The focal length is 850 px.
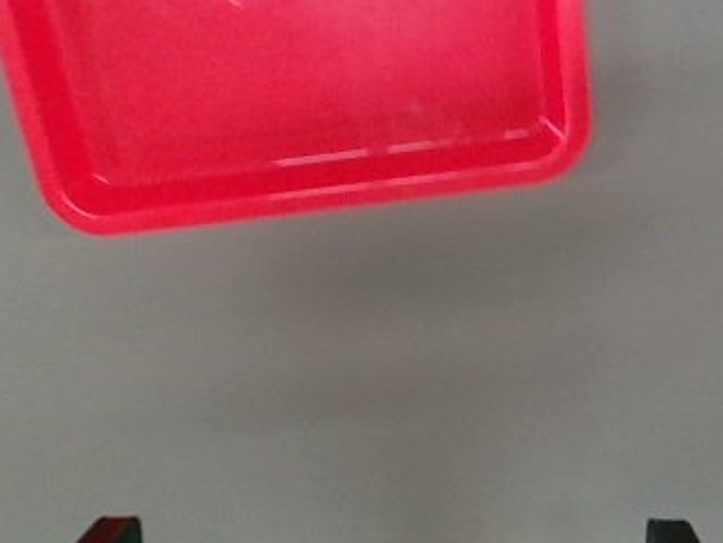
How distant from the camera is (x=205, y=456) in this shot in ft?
2.079

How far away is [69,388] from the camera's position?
0.619m

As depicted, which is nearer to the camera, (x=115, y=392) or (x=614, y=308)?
(x=614, y=308)

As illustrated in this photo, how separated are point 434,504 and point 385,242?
0.209m

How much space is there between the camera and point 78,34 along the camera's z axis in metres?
0.518

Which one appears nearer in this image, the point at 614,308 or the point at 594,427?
the point at 614,308

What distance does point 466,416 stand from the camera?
60.3 centimetres

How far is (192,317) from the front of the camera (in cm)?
58.9

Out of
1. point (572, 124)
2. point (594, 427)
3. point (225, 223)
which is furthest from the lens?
point (594, 427)

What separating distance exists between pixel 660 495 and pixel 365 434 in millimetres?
222

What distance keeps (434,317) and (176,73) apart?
0.742ft

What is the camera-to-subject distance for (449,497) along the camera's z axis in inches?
24.89

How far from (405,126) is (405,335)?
14.5 cm

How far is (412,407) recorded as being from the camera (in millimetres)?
604

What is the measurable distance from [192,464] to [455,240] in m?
0.256

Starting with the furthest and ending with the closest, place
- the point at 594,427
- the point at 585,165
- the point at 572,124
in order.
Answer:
1. the point at 594,427
2. the point at 585,165
3. the point at 572,124

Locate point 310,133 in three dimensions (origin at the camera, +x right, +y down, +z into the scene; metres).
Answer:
(-0.030, -0.086, 0.530)

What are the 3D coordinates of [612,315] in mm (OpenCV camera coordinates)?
(169, 30, 563)

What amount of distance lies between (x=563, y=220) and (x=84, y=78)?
31.0 centimetres

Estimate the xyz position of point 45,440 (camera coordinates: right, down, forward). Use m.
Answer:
(-0.223, 0.119, 0.639)

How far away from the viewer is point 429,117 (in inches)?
20.44

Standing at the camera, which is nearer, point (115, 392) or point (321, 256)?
point (321, 256)

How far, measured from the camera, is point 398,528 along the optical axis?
0.647 meters
